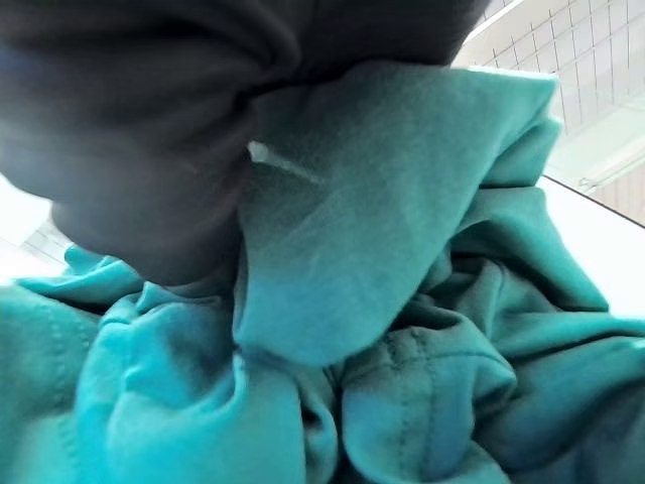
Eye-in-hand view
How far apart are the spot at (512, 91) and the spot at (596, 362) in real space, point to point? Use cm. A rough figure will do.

That's roughly 7 cm.

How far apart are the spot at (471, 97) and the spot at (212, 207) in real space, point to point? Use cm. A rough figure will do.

That's roughly 7 cm.

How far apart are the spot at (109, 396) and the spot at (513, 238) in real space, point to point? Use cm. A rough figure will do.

That's roughly 11 cm.

